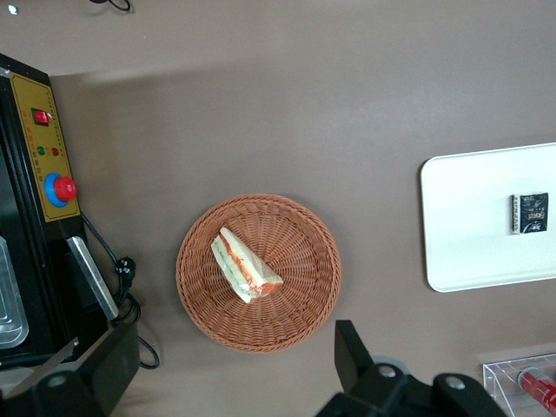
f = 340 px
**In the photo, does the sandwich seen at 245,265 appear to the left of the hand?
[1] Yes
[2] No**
1

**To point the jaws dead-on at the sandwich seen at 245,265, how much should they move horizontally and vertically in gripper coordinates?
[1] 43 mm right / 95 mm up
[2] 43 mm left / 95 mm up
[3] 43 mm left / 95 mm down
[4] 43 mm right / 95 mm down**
3

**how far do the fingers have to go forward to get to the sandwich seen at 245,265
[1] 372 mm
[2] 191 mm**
1

